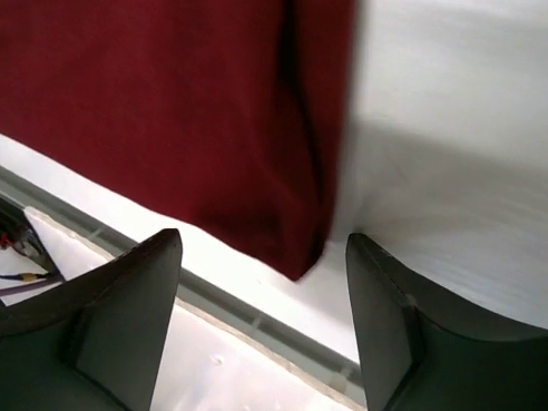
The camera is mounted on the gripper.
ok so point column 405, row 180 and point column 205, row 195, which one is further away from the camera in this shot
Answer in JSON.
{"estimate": "point column 205, row 195"}
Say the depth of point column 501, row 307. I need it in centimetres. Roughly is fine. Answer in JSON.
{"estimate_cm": 13}
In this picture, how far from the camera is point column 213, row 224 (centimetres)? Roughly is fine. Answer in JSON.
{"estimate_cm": 17}
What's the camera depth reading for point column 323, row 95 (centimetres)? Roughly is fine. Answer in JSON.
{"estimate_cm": 12}
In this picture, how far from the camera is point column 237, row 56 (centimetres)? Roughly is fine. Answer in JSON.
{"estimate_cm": 12}
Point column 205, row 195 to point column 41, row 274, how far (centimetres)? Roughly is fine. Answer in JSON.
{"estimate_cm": 35}
